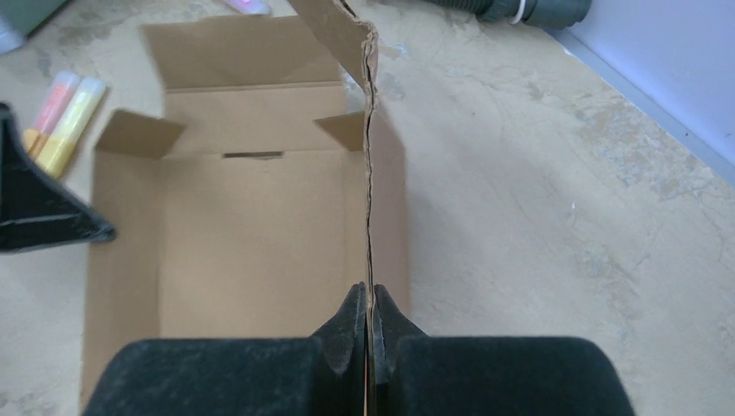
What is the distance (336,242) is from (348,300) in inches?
9.64

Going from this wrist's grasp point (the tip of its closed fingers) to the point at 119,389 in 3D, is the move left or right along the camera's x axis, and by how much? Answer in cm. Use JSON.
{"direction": "left", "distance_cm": 2.0}

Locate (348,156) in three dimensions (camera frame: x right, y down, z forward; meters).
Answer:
(-0.025, -0.056, 0.370)

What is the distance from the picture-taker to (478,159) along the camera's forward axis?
41.0cm

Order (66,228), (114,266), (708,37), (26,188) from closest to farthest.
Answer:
(26,188) < (66,228) < (114,266) < (708,37)

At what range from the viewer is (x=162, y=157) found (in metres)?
0.373

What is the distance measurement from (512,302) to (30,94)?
0.567m

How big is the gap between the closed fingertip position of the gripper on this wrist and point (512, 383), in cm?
11.8

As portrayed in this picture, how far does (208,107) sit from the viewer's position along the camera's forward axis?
1.222 ft

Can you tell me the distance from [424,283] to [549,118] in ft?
0.771

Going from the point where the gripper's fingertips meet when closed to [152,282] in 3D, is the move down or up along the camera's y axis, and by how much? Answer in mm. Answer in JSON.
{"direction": "down", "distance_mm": 40}

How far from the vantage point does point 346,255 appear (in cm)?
36.1

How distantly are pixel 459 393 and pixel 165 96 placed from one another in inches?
16.72

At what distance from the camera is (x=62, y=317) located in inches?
14.42

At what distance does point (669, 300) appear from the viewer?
0.384 metres

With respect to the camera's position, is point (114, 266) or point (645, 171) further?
point (645, 171)

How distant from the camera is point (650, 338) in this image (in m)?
0.376

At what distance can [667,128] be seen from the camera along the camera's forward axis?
42.5 cm

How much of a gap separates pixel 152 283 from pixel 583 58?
53.0 cm

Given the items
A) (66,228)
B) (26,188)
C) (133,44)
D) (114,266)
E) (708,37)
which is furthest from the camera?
(133,44)

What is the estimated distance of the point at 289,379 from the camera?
0.032 m

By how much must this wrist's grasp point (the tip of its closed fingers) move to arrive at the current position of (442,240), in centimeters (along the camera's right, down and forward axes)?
(7.2, 0.2, 24.3)

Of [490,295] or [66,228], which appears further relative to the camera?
[490,295]

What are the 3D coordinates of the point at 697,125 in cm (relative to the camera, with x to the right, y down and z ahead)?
(37.0, -10.1, 42.6)

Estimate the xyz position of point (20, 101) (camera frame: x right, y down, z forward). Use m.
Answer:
(-0.391, -0.123, 0.410)

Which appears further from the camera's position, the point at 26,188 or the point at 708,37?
the point at 708,37

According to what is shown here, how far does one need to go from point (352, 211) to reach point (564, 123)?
26.1 centimetres
